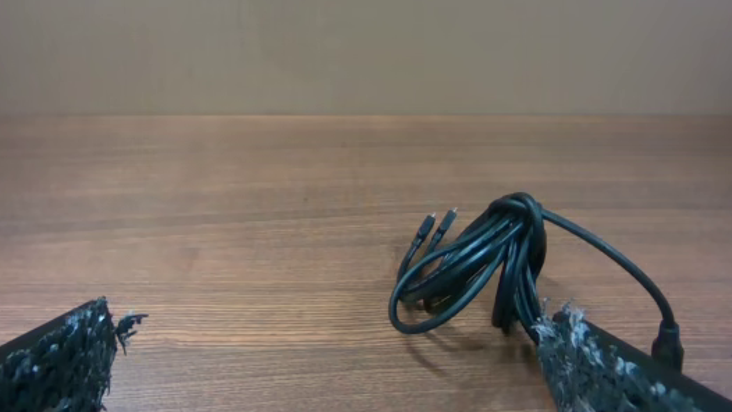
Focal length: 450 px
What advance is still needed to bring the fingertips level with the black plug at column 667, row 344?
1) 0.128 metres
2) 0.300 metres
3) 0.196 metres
1)
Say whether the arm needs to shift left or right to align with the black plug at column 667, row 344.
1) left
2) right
2)
